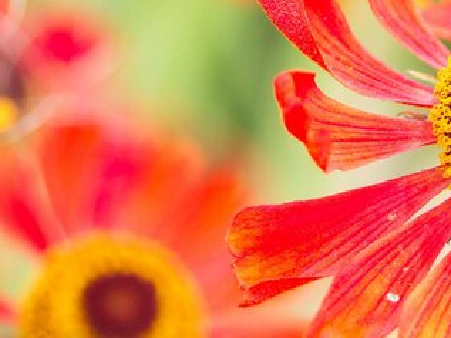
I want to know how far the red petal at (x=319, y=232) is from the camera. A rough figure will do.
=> approximately 15 centimeters
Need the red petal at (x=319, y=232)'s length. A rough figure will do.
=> approximately 2 centimeters
